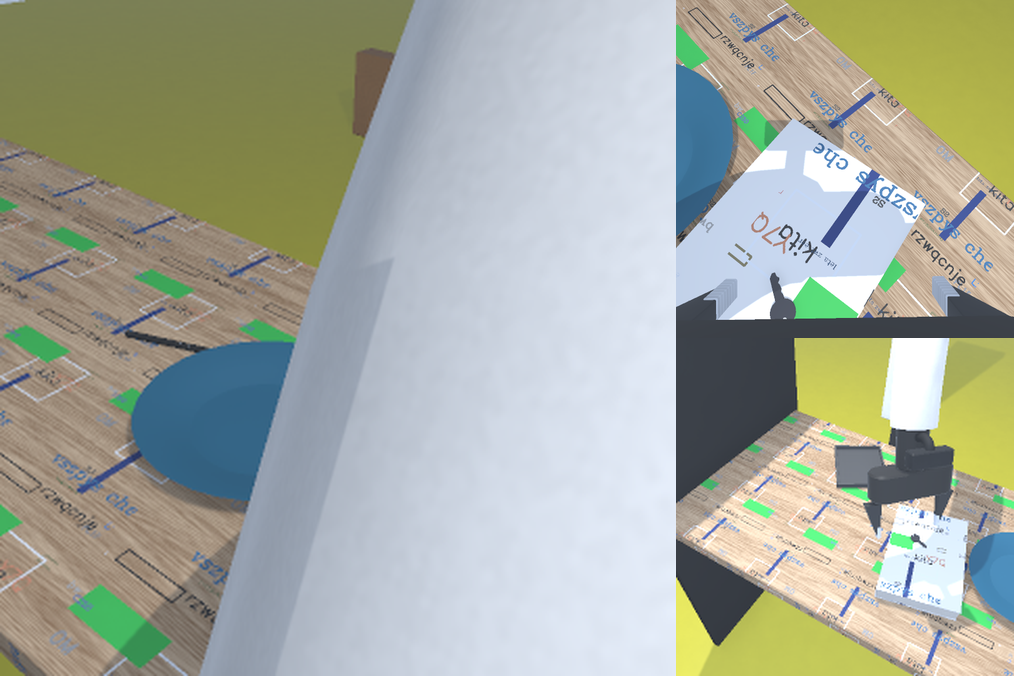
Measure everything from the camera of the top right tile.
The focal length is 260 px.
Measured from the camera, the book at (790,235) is 212 millimetres away.
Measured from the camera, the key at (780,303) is 192 millimetres away.
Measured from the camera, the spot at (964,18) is 1213 millimetres away.
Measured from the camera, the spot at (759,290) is 197 millimetres away.
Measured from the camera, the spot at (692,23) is 325 millimetres away.
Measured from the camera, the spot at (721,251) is 207 millimetres away.
